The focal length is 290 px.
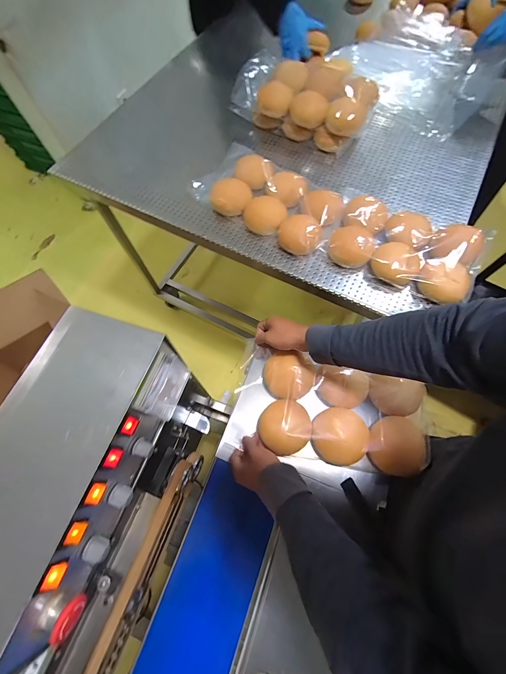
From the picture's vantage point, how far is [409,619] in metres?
0.275

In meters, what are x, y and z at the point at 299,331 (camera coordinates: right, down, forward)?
(0.082, -0.009, 0.505)

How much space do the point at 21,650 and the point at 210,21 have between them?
168.0cm

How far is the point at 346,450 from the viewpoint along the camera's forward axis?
1.672 ft

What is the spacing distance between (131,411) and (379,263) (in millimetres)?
540

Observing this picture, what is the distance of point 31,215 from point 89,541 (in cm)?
242.8

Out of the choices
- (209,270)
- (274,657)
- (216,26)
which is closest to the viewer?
(274,657)

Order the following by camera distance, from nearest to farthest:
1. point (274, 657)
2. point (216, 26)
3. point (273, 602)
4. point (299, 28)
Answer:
point (274, 657)
point (273, 602)
point (299, 28)
point (216, 26)

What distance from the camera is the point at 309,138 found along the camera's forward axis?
781mm

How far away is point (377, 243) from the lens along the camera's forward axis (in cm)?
61.3

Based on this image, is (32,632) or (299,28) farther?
(299,28)

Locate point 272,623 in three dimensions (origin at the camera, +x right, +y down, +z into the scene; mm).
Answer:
(33, 480, 478)

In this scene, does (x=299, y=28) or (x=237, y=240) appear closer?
(x=237, y=240)

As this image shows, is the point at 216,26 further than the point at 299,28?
Yes

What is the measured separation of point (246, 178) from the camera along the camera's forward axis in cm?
73.1

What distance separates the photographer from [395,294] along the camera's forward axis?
60.5cm

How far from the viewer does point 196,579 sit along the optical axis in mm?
703

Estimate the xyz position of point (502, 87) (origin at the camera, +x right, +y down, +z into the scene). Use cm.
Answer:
(74.0, -73.9, 84.5)

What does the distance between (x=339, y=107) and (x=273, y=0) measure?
1.390ft

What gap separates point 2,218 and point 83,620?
7.789ft

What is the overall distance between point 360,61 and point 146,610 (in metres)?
2.110

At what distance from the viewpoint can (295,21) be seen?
0.840 metres

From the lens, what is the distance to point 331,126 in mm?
768
